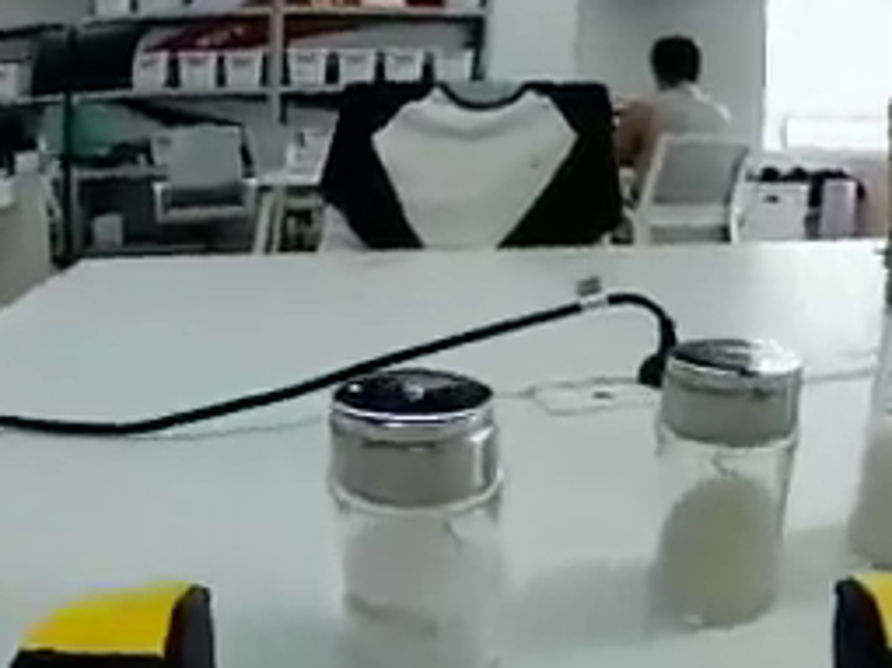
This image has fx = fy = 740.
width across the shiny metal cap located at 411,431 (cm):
3.9
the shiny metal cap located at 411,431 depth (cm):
16.8
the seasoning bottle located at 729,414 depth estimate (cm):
20.9
